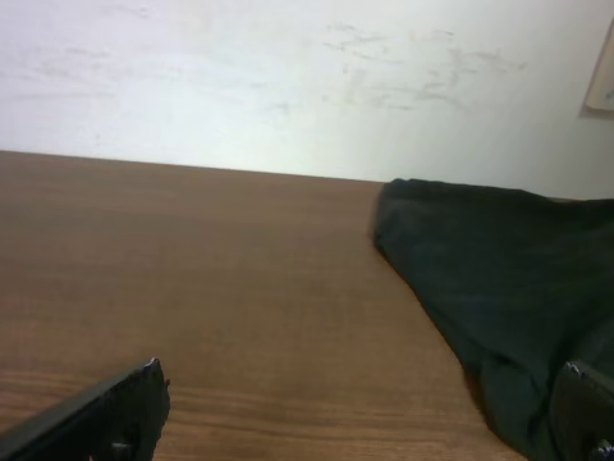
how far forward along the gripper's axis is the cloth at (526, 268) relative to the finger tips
12.3in.
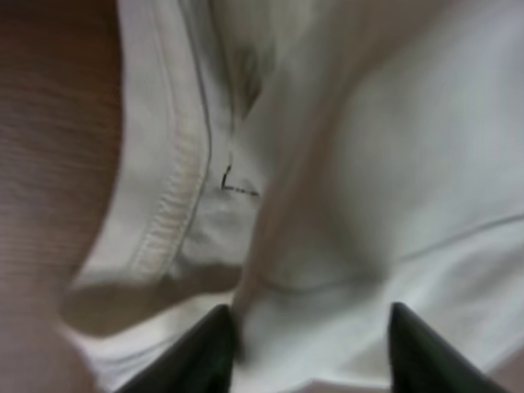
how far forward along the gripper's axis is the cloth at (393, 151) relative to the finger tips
1.4in.
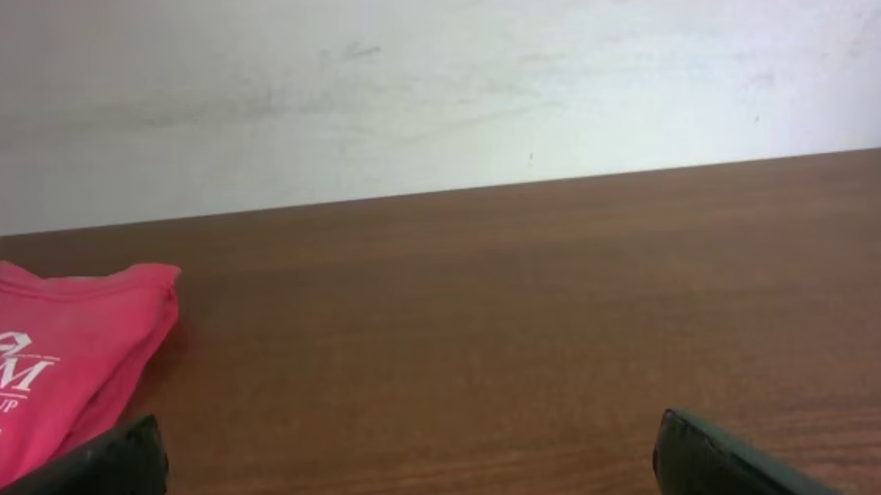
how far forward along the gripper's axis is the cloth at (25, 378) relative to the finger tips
6.8in.
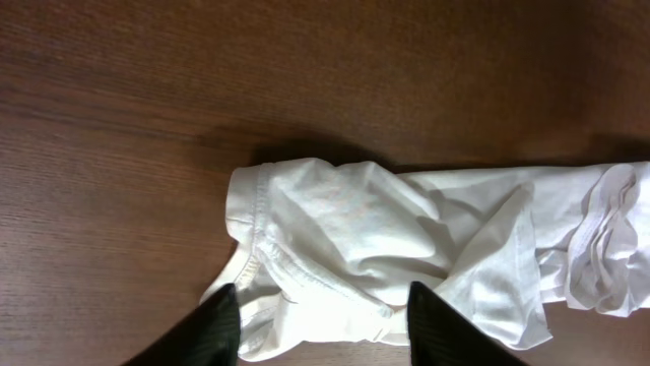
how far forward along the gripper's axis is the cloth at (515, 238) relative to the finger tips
6.0in.
